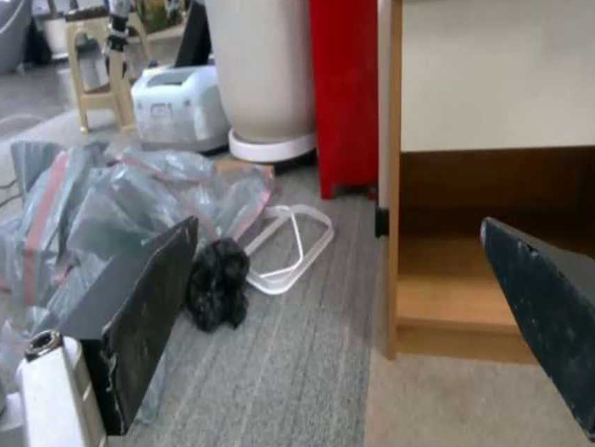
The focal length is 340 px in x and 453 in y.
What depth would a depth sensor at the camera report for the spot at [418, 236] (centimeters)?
Approximately 68.7 centimetres.

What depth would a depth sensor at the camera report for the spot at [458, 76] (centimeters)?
Approximately 38.4 centimetres.

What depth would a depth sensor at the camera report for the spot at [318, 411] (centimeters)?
Approximately 52.6 centimetres.

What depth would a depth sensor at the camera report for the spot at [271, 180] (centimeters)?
Approximately 84.9 centimetres.

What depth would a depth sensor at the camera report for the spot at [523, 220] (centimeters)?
Approximately 68.5 centimetres.

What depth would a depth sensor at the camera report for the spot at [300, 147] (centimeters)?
Approximately 114.0 centimetres.

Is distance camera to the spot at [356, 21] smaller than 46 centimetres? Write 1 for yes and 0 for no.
0

